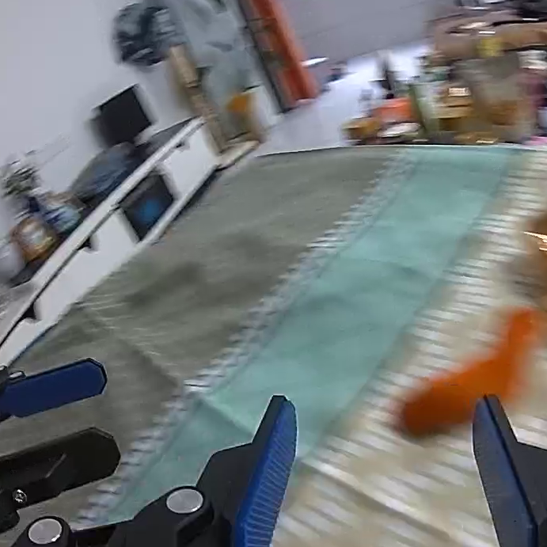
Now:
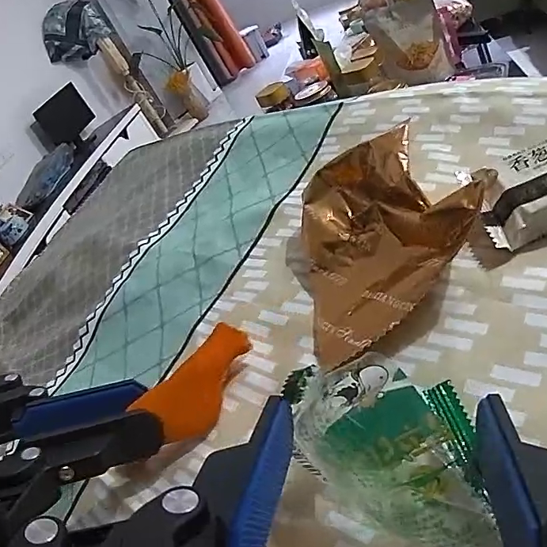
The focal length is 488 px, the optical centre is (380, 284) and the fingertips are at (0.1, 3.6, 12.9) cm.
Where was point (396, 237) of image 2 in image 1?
out of view
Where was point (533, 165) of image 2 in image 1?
out of view
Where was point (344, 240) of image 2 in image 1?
out of view
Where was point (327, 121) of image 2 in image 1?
[504, 163]
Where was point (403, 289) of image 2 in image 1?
out of view
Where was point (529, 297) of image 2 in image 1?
out of view
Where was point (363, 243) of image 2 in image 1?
out of view
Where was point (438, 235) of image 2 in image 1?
out of view
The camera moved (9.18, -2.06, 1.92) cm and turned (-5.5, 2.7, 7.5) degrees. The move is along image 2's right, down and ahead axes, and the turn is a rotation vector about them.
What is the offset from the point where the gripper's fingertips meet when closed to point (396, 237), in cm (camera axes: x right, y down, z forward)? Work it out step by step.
In image 1: out of view, so can't triangulate
Estimated depth ≈ 18.9 cm
Right of the camera = (x − centre x) × depth / focal length = (396 − 380) × 18.9 / 488 = 0.6 cm
Down from the camera = (y − centre y) × depth / focal length = (237 − 284) × 18.9 / 488 = -1.8 cm
Offset = (right, down, depth) − fingertips = (0.6, -1.8, 18.9) − (0.1, 3.6, 12.9) = (0.5, -5.4, 6.0) cm
Between the fingers? no
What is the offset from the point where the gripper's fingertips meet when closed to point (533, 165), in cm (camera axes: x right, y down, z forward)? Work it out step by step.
In image 1: out of view, so can't triangulate
Estimated depth ≈ 18.5 cm
Right of the camera ≈ 6.1 cm
Down from the camera ≈ -4.8 cm
Offset = (right, down, depth) − fingertips = (6.1, -4.8, 18.5) − (0.1, 3.6, 12.9) = (6.0, -8.4, 5.6) cm
Between the fingers? no
